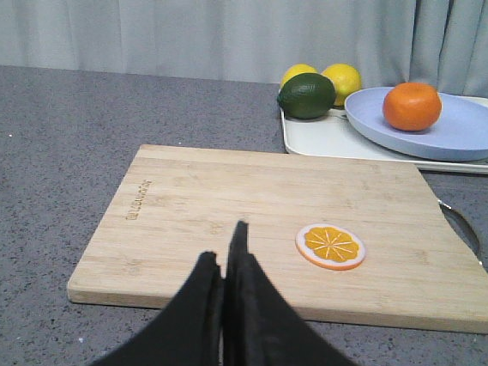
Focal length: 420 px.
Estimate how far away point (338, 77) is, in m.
0.66
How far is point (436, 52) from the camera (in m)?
0.75
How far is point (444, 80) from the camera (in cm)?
77.9
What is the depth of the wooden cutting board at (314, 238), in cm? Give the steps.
Physical span ≈ 32.6 cm
Opposite edges: (101, 222), (470, 250)
Apparent span = √((470 − 101)² + (250 − 222)²) = 370 px
Distance from the camera = focal length × physical span / apparent span = 420 × 32.6 / 370 = 37.0 cm
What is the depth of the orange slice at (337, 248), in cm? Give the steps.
Physical span ≈ 5.9 cm
Opposite edges: (296, 236), (365, 257)
Apparent span = √((365 − 296)² + (257 − 236)²) = 72 px
Distance from the camera = focal length × physical span / apparent span = 420 × 5.9 / 72 = 34.4 cm
